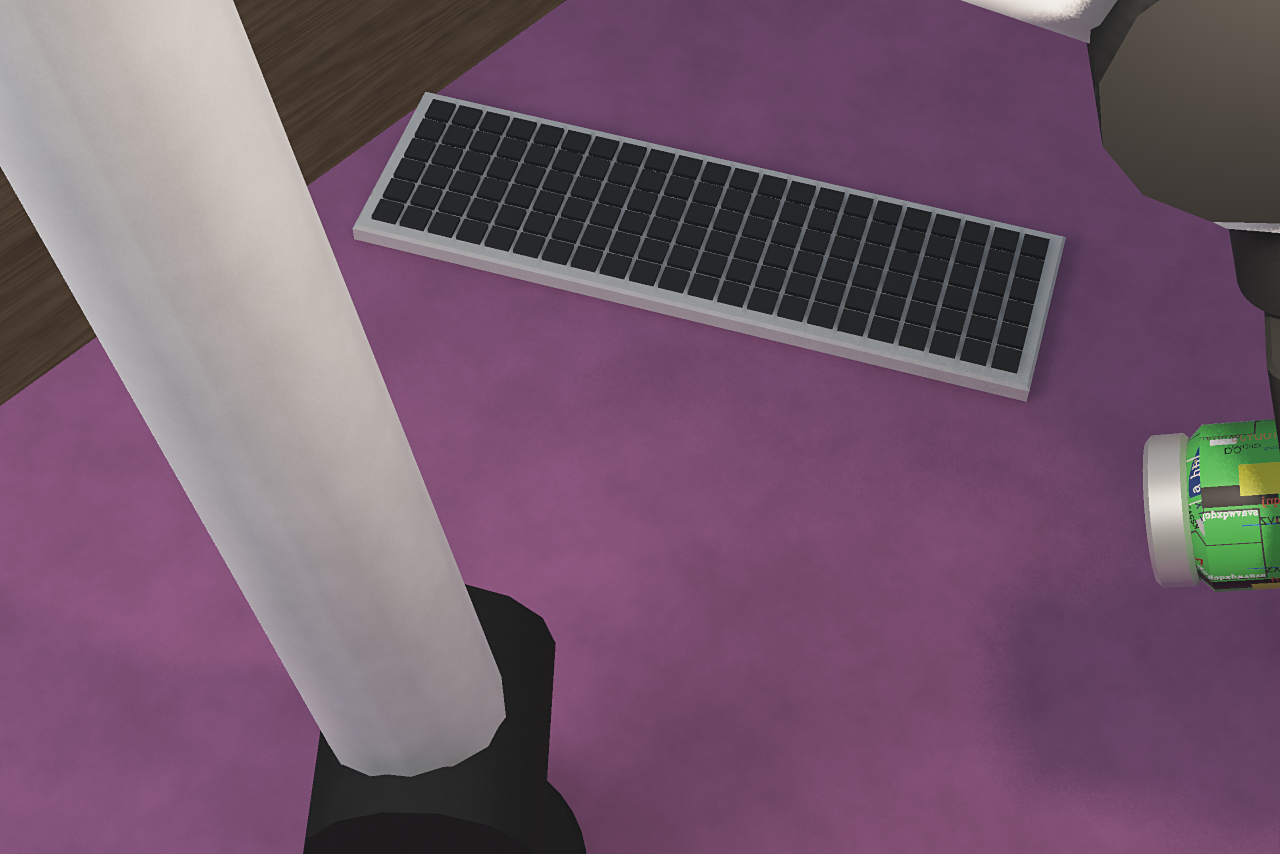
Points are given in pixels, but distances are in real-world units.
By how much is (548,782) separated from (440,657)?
259 mm

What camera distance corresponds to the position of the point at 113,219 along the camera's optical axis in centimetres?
54.1

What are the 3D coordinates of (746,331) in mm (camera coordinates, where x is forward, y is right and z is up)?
(1214, 66, 59)

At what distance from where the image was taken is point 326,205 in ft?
4.195

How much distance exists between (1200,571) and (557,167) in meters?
0.669

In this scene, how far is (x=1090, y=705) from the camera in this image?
1.066m

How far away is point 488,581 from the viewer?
1.109 meters

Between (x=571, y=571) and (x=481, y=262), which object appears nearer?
(x=571, y=571)

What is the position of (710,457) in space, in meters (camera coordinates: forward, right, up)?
(1.162, 0.042, -0.018)

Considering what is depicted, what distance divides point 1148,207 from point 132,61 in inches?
35.78

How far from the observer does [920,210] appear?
4.129 ft

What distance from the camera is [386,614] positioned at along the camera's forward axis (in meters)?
0.718

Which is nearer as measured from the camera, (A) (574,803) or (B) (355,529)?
(B) (355,529)

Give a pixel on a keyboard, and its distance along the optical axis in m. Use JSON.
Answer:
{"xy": [719, 243], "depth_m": 1.240}

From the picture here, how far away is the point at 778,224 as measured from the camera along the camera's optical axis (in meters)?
1.250

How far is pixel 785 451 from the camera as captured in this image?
45.87 inches

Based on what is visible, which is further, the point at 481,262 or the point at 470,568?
the point at 481,262

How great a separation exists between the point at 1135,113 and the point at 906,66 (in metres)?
0.879
